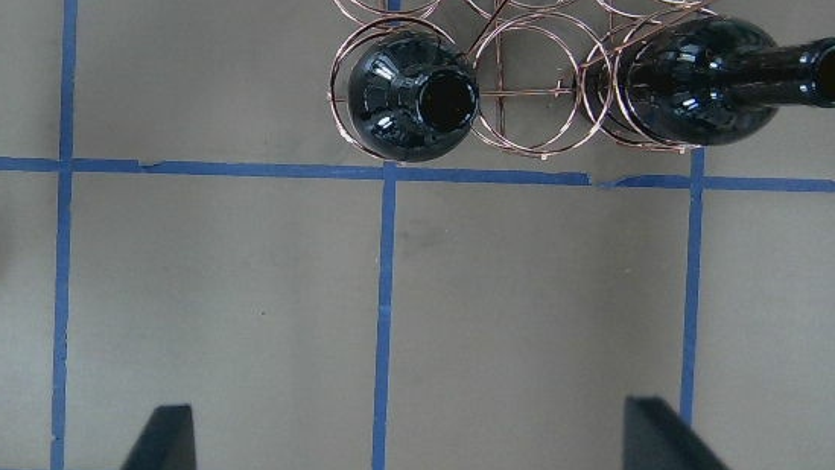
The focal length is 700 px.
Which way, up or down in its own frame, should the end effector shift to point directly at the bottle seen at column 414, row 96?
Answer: Up.
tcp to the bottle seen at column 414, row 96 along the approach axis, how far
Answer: 0.130 meters.
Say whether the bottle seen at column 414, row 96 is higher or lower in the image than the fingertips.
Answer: Higher.
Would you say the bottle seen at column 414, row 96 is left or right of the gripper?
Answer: Right.
